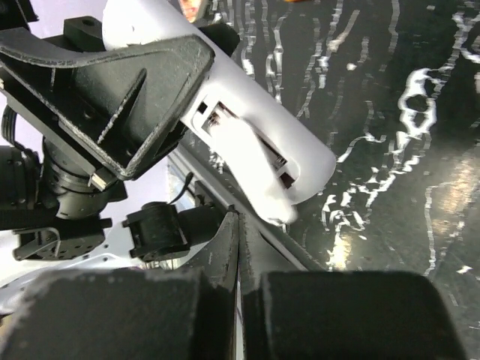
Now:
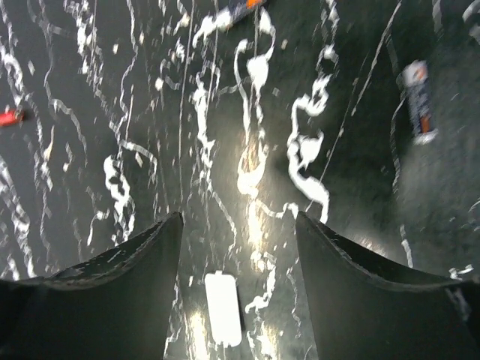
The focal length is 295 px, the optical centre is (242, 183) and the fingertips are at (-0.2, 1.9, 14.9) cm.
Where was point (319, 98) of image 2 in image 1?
out of view
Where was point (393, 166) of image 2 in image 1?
out of view
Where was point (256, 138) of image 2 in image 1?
out of view
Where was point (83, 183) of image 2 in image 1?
[366, 92]
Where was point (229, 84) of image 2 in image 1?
out of view
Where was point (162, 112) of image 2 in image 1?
out of view
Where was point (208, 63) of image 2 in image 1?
out of view
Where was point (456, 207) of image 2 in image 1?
out of view
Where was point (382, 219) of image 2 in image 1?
out of view
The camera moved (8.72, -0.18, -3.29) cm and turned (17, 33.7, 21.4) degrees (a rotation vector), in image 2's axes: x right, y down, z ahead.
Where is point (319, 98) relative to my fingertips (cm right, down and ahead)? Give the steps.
Match in image 1: out of view, so can't triangulate
Depth: about 18.4 cm
Right of the camera = (x - centre x) * depth / focal length = (319 - 242) * 18.4 / 295 = 4.8 cm
Down from the camera = (y - centre y) * depth / focal length = (98 - 183) * 18.4 / 295 = -5.3 cm
Offset = (right, down, depth) - fingertips = (4.8, -5.3, 18.4) - (-0.2, 1.9, 14.9) = (5.0, -7.2, 3.5) cm
Would the fingertips close on that exact spot? no
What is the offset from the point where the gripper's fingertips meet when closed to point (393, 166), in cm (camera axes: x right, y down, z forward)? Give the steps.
Match in image 1: out of view, so can't triangulate
Depth: about 17.7 cm
Right of the camera = (x - centre x) * depth / focal length = (393 - 242) * 17.7 / 295 = 9.1 cm
Down from the camera = (y - centre y) * depth / focal length = (166 - 183) * 17.7 / 295 = -1.0 cm
Offset = (right, down, depth) - fingertips = (9.1, -1.0, 17.7) - (-0.2, 1.9, 14.9) = (9.3, -2.9, 2.8) cm
Would the fingertips close on that exact spot? no
